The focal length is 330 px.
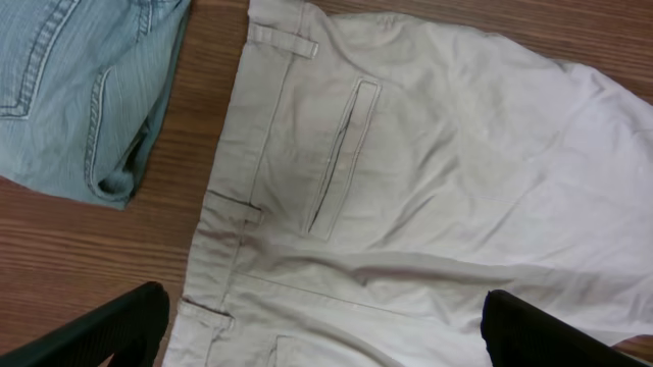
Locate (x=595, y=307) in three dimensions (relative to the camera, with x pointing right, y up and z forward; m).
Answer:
(0.271, -0.124, 0.331)

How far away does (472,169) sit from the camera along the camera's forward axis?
29.6cm

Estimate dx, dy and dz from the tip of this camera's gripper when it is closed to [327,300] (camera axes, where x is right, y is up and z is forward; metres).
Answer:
(0.001, -0.077, 0.221)

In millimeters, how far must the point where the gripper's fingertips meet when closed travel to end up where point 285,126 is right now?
207

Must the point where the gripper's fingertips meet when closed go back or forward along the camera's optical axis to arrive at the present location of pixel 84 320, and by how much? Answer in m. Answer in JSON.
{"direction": "back", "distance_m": 0.027}

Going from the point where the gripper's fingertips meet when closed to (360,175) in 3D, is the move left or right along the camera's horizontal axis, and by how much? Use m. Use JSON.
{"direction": "right", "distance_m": 0.030}

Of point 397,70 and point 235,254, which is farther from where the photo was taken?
point 235,254

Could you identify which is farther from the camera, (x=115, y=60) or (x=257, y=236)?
(x=257, y=236)

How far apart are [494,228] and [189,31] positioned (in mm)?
316

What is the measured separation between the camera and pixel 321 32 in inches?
10.53

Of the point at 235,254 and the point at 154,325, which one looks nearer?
the point at 154,325

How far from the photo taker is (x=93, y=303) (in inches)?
12.09

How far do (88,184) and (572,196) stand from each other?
407 millimetres

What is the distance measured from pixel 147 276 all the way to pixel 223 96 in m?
0.180

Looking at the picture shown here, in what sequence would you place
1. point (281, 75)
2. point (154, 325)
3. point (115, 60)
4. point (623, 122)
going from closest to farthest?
point (154, 325) → point (115, 60) → point (281, 75) → point (623, 122)

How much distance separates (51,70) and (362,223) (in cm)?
26.1

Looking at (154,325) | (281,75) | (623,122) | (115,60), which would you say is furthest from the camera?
(623,122)

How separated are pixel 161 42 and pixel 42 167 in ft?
0.435

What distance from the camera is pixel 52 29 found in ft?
0.715

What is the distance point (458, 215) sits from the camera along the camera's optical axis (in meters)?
0.305

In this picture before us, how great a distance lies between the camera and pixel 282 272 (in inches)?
12.14

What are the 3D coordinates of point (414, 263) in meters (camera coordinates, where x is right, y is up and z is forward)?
(0.082, -0.074, 0.312)

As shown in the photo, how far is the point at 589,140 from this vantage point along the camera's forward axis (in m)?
0.295

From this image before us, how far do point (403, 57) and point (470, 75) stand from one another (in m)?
0.060

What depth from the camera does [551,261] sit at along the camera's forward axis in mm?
319

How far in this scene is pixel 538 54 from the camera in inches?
10.95

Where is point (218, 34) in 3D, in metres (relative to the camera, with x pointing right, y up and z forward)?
(-0.087, 0.121, 0.264)
